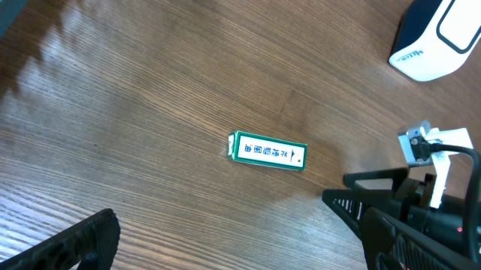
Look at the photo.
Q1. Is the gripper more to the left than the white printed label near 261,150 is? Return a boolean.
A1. true

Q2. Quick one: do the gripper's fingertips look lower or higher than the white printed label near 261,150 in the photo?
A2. In the photo, the gripper's fingertips appear lower than the white printed label near 261,150.

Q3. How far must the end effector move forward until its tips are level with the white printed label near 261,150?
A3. 170 mm along the approach axis.

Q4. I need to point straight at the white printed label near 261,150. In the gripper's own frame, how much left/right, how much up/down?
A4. You'd move 22 mm right and 64 mm down.

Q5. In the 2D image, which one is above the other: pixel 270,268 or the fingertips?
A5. In the 2D image, the fingertips are above pixel 270,268.

